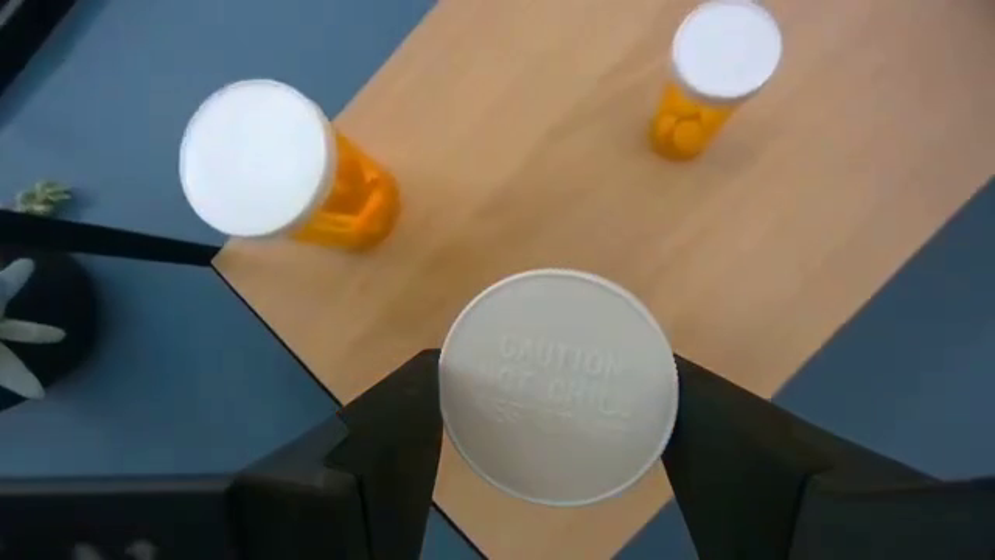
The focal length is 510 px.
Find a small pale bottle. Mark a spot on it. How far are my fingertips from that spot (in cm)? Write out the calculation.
Where the fingertips would meet: pixel (548, 373), depth ≈ 11.0 cm
Small pale bottle: pixel (726, 38), depth ≈ 12.8 cm
Forward = object depth − fingertip depth = 12.8 − 11.0 = 1.8 cm
Right of the fingertips ≈ 4.8 cm
Down from the fingertips ≈ -8.3 cm
Distance = √(forward² + right² + down²) = √(1.8² + 4.8² + (-8.3)²) = 9.8 cm
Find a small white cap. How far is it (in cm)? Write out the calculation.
Position in the image: (557, 367)
Opposite edges: (440, 387), (677, 387)
Span in the image = 677 − 440 = 237 px
True span ≈ 4.2 cm
Depth = focal length × true span ÷ span in the image = 510 × 4.2 ÷ 237 = 9.0 cm
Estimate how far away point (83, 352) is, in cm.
30.2
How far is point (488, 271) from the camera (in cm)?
20.8
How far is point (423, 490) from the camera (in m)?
0.089
